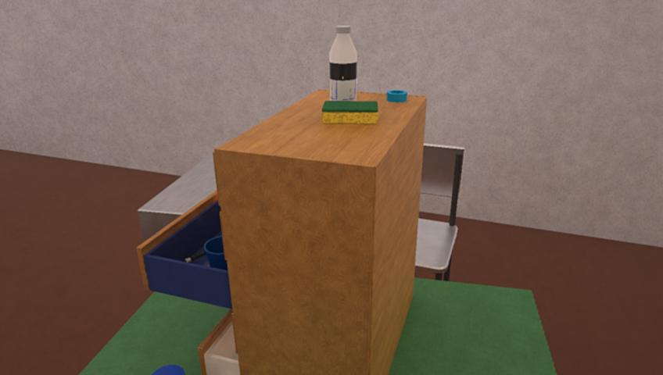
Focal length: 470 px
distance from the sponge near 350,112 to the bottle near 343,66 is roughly 112 millimeters
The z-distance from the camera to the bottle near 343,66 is 965 millimeters.
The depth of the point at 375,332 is 878 millimeters.
